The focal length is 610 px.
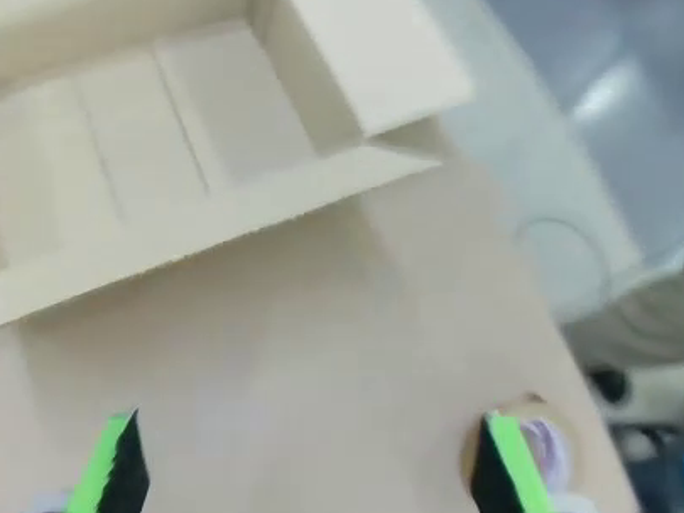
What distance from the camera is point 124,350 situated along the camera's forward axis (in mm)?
528

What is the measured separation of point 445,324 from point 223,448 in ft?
0.811

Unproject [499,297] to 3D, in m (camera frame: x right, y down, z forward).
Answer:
(0.166, 0.043, 0.632)

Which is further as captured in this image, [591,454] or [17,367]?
[591,454]

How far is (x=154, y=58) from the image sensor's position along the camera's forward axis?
63.9 centimetres

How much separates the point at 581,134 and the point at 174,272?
1736 mm

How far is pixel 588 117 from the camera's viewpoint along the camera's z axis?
1973 millimetres

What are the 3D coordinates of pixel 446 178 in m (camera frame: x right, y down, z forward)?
(0.117, -0.086, 0.668)

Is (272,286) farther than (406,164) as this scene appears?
Yes

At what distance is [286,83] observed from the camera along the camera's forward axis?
0.649 m

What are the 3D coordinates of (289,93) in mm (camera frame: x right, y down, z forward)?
(-55, -178, 652)

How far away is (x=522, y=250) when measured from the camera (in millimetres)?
1715

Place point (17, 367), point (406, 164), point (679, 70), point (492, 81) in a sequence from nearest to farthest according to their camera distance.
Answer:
point (406, 164), point (17, 367), point (492, 81), point (679, 70)

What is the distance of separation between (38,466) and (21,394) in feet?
0.224

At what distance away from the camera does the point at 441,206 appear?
0.653 m

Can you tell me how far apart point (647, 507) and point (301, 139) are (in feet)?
3.752

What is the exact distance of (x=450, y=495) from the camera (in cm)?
54.7

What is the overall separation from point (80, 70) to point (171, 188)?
0.604ft

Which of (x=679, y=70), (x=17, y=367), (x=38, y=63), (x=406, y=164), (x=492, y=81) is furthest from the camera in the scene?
(x=679, y=70)

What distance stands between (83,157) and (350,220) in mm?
282

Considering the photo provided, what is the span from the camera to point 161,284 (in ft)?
1.827

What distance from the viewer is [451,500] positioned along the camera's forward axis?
54.6 centimetres

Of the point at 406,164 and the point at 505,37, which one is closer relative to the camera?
the point at 406,164
